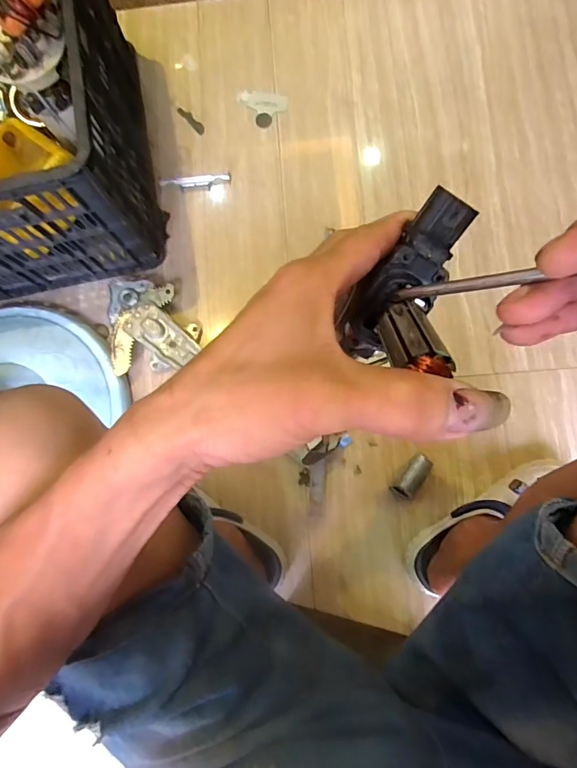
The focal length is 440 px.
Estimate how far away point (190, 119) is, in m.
0.82
